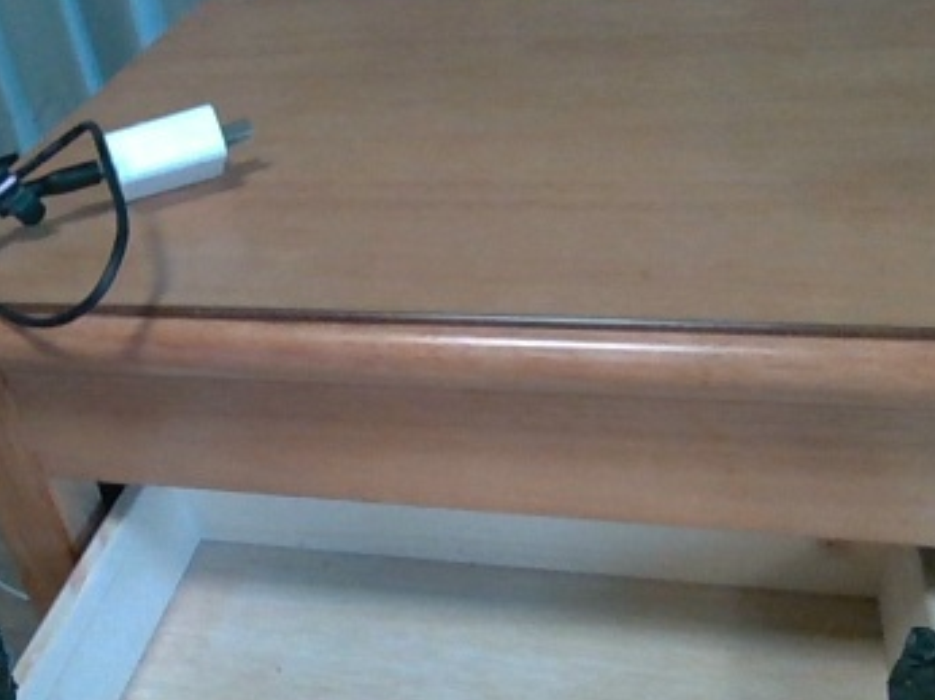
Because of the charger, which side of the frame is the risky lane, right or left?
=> left
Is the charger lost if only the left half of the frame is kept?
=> no
